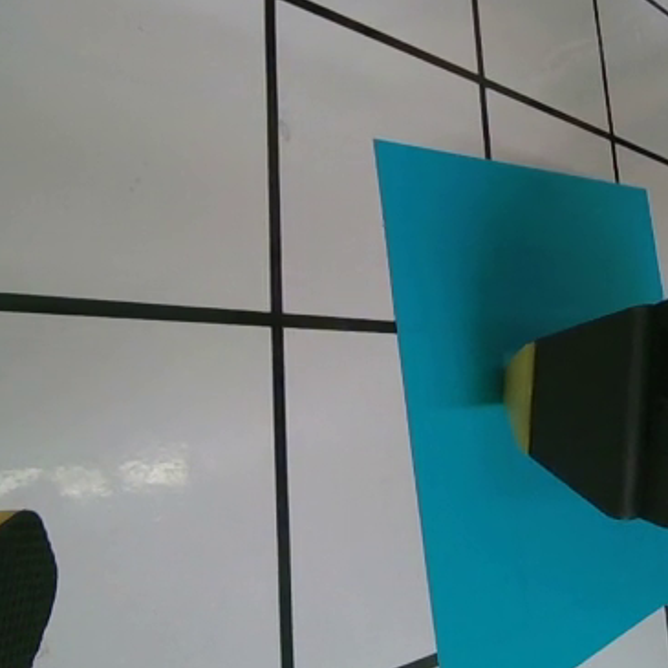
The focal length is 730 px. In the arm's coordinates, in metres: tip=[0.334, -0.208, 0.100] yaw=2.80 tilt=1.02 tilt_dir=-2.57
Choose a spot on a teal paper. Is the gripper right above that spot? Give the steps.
Teal paper: pixel (509, 255)
Where the gripper would land: (100, 522)
Offset right in the picture ≈ 0.147 m
Offset up in the picture ≈ 0.094 m
Picture right, in the arm's axes = (cos(yaw), sin(yaw)) = (cos(2.80), sin(2.80)) = (-0.942, 0.335)
Picture up, in the arm's axes = (-sin(yaw), cos(yaw)) = (-0.335, -0.942)
Move = offset right × picture right + offset up × picture up = 0.147 × (-0.942, 0.335) + 0.094 × (-0.335, -0.942) = (-0.170, -0.039) m
Target = tip + move = (0.334, -0.208) + (-0.170, -0.039) = (0.164, -0.247) m
Length of the move = √((-0.170)² + (-0.039)²) = 0.174 m
Lined up (within 0.02 m)? 0.174 ≥ 0.02, so no
